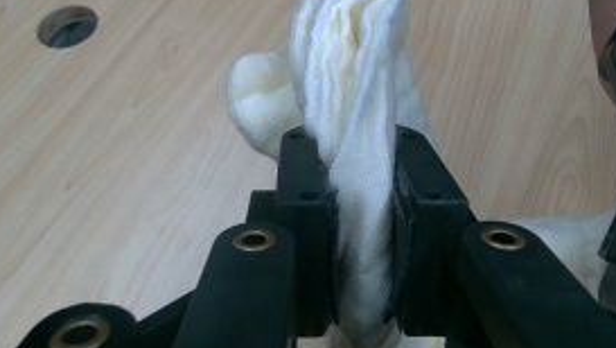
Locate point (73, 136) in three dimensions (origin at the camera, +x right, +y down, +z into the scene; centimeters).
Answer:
(-16.6, -2.6, 34.8)

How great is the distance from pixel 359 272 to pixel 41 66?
378 mm

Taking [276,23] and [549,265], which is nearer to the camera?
[549,265]

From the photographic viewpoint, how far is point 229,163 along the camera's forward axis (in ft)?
1.09

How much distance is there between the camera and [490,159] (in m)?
0.33

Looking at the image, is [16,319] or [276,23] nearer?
[16,319]

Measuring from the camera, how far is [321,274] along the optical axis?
0.08m

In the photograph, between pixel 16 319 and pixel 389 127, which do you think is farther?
pixel 16 319

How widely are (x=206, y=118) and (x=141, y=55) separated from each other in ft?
0.28

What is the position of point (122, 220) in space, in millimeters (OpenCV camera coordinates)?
(-118, 29, 314)

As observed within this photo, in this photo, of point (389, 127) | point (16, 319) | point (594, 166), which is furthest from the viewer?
point (594, 166)

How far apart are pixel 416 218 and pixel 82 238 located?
0.919 feet

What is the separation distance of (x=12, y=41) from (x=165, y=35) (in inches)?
4.95

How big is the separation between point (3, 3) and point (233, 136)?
254mm

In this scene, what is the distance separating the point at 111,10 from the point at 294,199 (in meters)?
0.39

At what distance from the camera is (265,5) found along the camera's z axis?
1.339ft

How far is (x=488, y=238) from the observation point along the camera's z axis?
2.93 inches

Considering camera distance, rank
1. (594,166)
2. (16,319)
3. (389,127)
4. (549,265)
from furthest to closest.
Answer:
(594,166), (16,319), (389,127), (549,265)

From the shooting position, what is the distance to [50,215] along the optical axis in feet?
1.04

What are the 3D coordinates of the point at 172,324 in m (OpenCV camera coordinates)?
(-0.019, 0.021, 0.068)

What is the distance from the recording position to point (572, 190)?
0.31 metres

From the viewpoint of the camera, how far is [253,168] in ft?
1.08

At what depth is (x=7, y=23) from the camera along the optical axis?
40.7 cm
